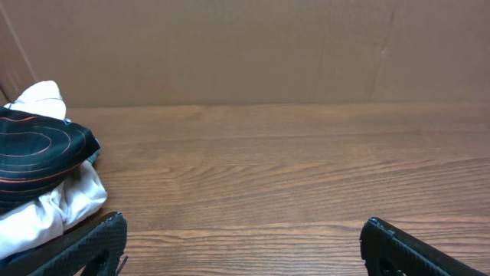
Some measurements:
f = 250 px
Q: What advance is still needed to bring the fingertips level with the white garment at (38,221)? No need to be exact. Reply in plain English.
A: 4 inches forward.
Q: What's the horizontal offset of the white garment from the tool tip in this view? No need to be exact. Reply in plain English.
A: 8 inches to the left, roughly.
